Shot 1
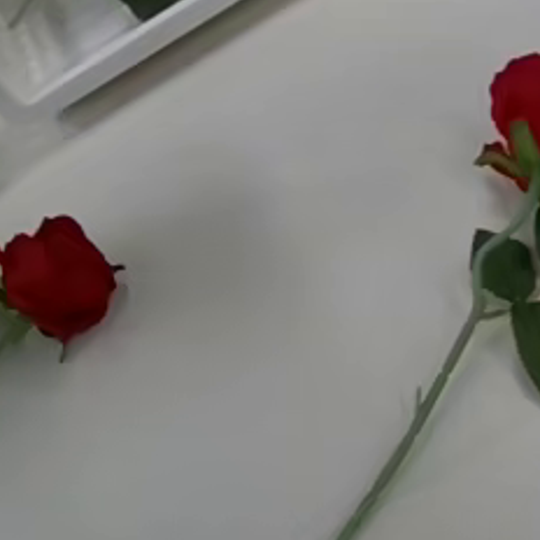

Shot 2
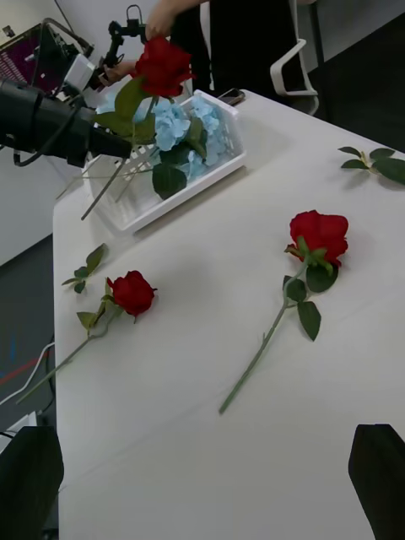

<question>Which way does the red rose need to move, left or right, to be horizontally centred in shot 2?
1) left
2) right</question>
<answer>2)</answer>
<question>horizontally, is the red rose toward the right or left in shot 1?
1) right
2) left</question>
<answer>2)</answer>
